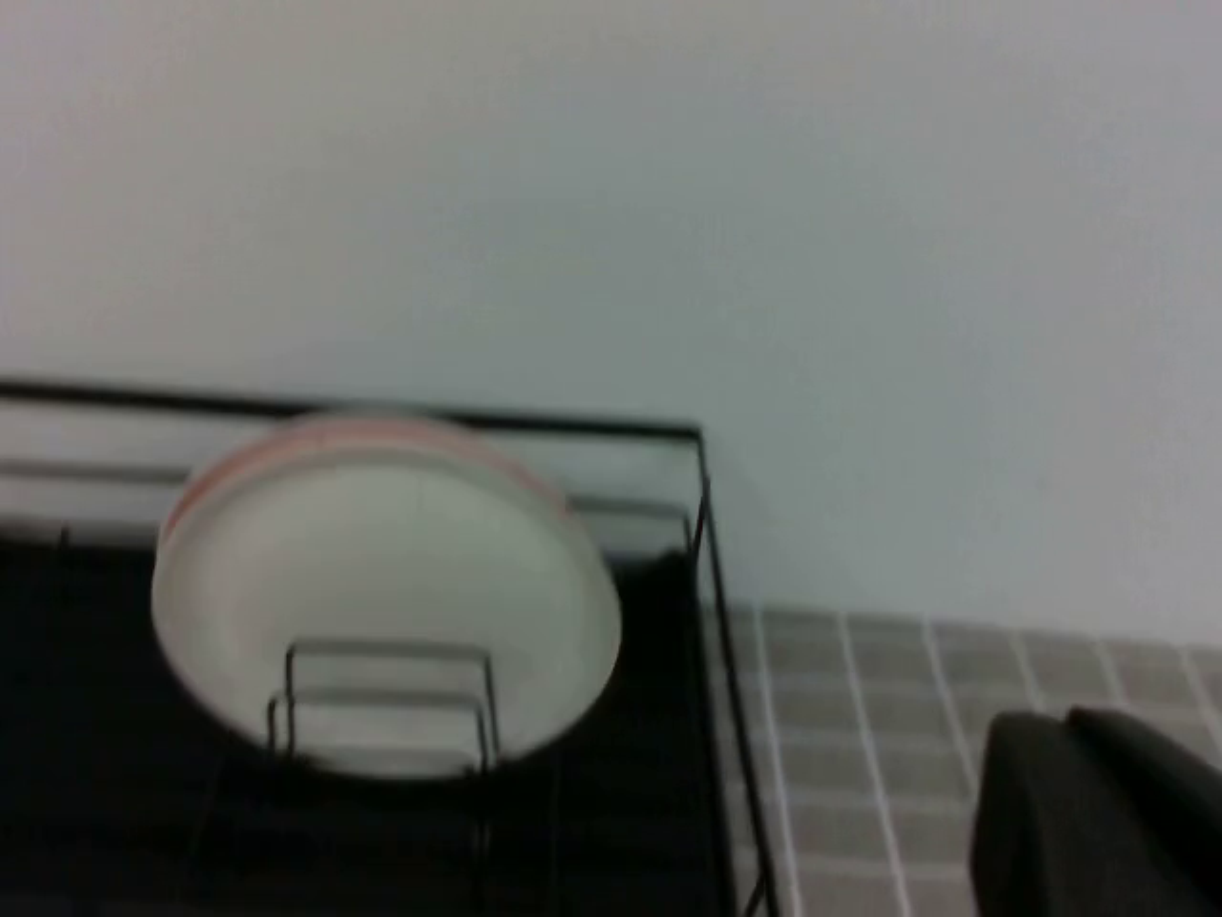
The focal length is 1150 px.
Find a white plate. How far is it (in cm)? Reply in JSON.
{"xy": [379, 533], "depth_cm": 45.5}
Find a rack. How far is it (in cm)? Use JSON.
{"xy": [701, 554], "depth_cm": 62.3}
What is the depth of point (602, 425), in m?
0.57
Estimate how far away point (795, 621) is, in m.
0.64
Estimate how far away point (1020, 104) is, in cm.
46.4
